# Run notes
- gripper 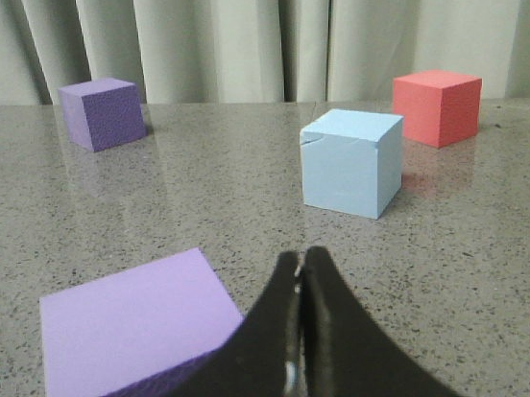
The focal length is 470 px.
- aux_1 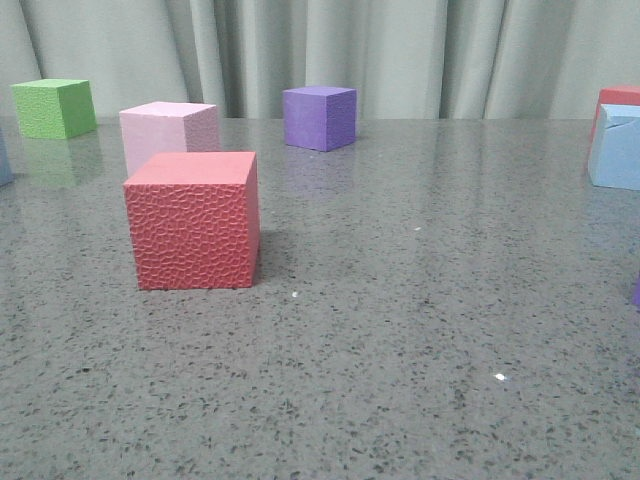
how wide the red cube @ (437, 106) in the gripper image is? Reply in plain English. My estimate is 8.4 cm.
